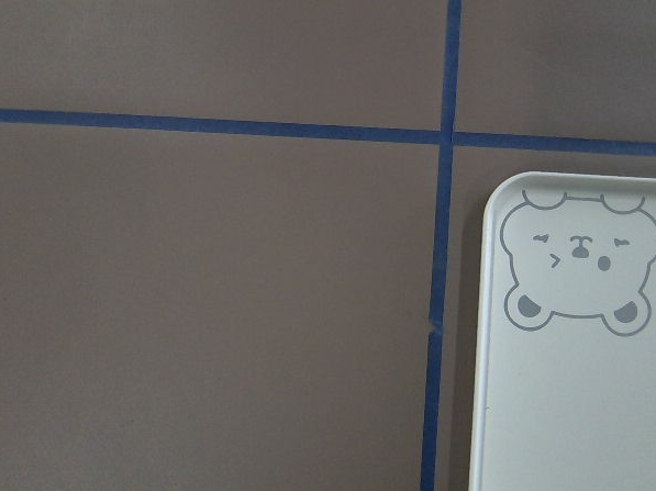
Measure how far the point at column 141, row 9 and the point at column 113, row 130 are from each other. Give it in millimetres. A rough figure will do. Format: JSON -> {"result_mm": 92}
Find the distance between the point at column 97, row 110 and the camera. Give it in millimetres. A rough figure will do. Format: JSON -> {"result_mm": 380}
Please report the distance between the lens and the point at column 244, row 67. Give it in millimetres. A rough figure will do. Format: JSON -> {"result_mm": 375}
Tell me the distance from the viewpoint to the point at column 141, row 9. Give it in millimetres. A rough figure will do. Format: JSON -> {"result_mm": 380}
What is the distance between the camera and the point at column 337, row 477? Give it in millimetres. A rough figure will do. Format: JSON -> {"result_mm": 365}
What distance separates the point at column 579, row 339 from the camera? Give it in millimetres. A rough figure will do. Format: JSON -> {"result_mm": 356}
